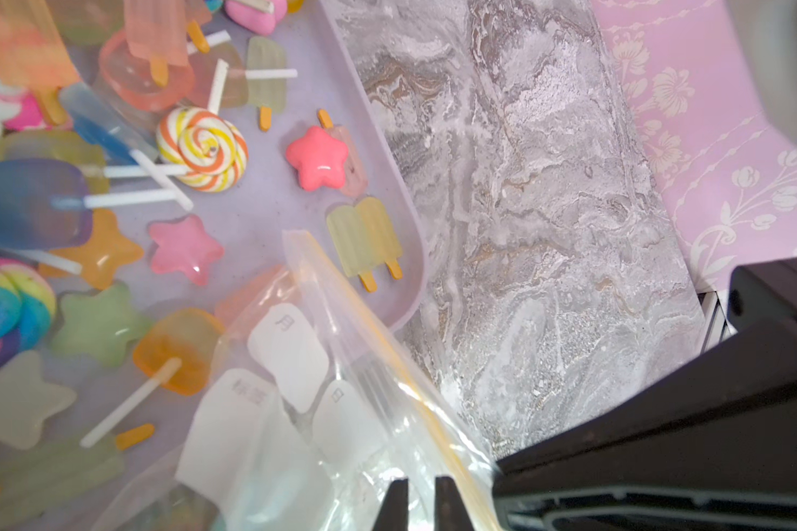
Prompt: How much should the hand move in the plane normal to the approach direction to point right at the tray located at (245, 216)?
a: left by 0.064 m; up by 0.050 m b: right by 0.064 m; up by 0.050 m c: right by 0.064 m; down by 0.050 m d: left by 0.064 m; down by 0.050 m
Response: a: left by 0.064 m; up by 0.050 m

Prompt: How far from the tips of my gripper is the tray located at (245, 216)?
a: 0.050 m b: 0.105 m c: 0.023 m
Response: b: 0.105 m

